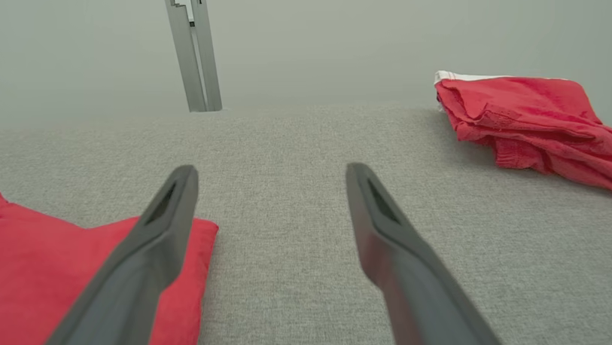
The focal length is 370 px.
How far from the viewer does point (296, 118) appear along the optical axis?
1.532ft

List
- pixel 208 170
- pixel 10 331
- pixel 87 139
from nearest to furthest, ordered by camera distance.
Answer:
pixel 10 331 < pixel 208 170 < pixel 87 139

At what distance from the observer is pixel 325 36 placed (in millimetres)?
742

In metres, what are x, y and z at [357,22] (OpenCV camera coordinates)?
(0.101, -0.295, 0.728)

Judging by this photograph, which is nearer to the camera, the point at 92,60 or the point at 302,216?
the point at 302,216

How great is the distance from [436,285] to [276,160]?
0.30m

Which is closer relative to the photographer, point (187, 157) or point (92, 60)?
point (187, 157)

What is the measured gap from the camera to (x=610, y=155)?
32.0 cm

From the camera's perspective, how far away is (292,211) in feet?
1.01

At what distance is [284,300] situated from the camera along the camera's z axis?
243 mm

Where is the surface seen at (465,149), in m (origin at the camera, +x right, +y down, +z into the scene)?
(0.156, -0.023, 0.388)

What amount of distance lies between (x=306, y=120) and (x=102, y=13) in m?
0.54

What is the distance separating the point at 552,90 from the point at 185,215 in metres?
0.44

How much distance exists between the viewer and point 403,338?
7.6cm

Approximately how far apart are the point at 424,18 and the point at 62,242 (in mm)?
724

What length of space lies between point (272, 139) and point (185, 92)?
46.9cm

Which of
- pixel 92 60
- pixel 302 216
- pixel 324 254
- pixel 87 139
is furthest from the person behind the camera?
pixel 92 60

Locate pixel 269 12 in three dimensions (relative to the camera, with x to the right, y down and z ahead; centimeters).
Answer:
(-7.2, -31.6, 70.9)

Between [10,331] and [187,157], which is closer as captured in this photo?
[10,331]

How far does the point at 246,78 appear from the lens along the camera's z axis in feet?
2.57

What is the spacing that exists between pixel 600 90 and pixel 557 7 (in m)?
0.22

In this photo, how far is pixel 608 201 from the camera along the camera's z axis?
0.33m

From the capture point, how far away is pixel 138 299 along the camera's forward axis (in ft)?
0.23
